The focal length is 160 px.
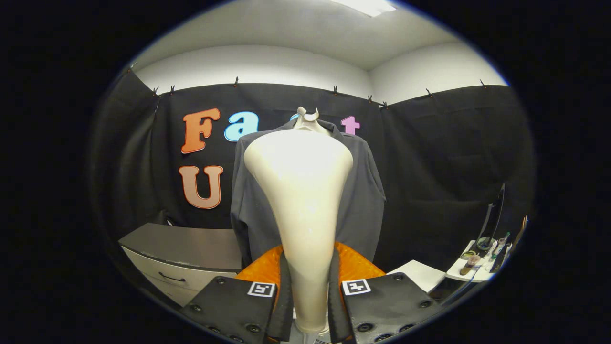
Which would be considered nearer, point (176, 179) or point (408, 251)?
point (176, 179)

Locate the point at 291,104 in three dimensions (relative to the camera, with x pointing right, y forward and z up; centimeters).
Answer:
(-13.8, 106.9, 64.8)

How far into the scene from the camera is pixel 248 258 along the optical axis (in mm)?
390

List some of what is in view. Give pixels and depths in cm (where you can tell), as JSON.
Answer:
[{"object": "ceiling light", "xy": [365, 6]}, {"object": "grey cabinet", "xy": [185, 248]}, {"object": "black cloth wall", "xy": [439, 167], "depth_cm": 88.9}, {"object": "cream garment steamer", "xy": [303, 201], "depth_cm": 11.1}, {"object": "dark jacket", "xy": [367, 190], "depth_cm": 46.7}, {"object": "white shelf", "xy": [478, 273]}]

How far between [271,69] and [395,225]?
2.183m

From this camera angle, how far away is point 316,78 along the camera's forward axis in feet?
4.820

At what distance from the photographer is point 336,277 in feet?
0.253

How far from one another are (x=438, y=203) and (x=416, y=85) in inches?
59.20

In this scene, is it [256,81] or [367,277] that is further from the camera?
[256,81]

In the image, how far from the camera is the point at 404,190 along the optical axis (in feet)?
3.831

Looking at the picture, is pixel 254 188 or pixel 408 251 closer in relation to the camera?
pixel 254 188

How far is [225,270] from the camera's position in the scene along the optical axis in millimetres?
316

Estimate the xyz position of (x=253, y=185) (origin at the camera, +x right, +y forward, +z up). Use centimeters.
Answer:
(-14.5, 38.5, -2.0)

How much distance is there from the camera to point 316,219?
0.358 feet

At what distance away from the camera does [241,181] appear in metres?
0.366

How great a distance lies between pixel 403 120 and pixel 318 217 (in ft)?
4.919

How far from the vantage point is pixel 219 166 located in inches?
36.61

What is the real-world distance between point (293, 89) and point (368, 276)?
135.3 cm
